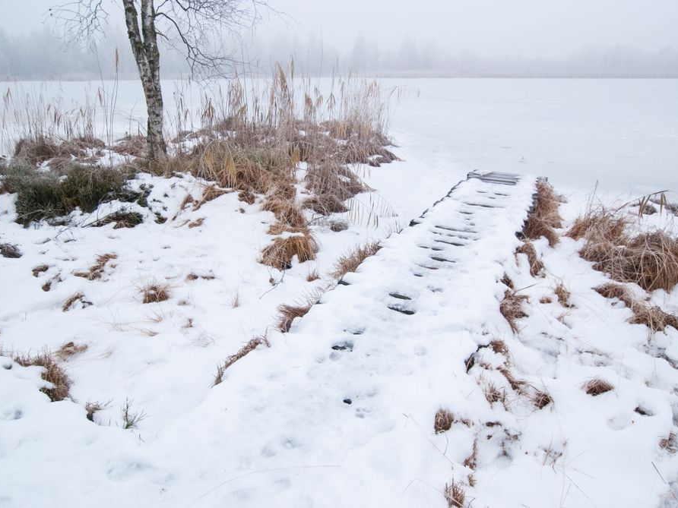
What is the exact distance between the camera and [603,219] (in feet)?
13.3

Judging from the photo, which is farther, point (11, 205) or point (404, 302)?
point (11, 205)

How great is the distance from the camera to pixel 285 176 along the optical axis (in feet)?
16.5

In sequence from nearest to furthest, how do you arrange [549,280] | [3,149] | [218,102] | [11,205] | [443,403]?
[443,403], [549,280], [11,205], [218,102], [3,149]

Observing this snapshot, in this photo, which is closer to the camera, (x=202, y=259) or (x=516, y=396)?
(x=516, y=396)

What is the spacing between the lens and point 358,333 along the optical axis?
7.79 ft

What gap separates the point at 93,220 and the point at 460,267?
3701 millimetres

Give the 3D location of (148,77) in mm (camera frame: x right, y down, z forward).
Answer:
(-2319, -2148, 4891)

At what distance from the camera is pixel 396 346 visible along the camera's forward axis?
2.26 m

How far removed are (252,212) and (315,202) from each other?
0.77 m

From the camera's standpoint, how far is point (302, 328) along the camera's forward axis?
7.93ft

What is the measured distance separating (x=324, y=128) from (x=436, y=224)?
355 cm

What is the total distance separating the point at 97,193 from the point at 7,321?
2021mm

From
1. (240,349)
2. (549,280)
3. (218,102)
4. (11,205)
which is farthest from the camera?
(218,102)

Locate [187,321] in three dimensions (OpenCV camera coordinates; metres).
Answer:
(-1.09, 0.49, 2.89)

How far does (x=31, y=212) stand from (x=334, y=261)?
3.11 m

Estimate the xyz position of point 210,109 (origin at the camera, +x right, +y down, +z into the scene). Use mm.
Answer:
(-1623, -1820, 5060)

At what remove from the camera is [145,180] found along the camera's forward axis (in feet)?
15.4

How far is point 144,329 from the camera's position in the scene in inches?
109

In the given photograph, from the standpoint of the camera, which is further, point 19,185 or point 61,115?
point 61,115

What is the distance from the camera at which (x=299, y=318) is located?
2533 mm

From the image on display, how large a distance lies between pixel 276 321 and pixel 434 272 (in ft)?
4.09

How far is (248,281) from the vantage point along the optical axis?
137 inches
